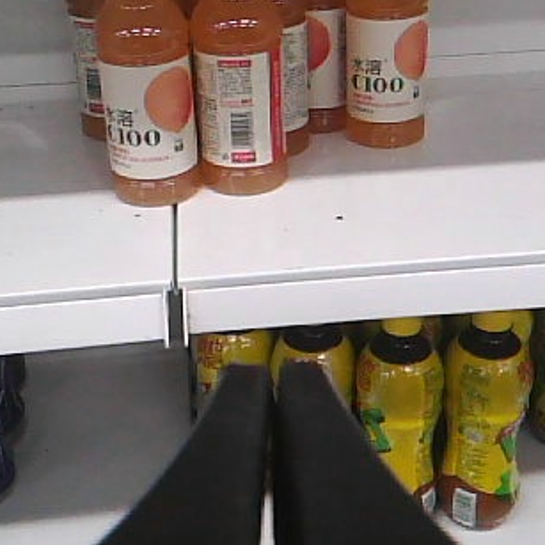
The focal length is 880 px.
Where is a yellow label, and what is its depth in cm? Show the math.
Position in the image: (485, 391)
Opposite edges: (448, 415), (521, 421)
Apparent span = √((521 - 448)² + (421 - 415)²) = 73 px
True span ≈ 5.4 cm
Distance from the camera = focal length × true span / apparent span = 880 × 5.4 / 73 = 65.1 cm
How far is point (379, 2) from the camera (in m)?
0.653
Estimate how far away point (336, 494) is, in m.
0.083
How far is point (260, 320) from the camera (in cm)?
53.9
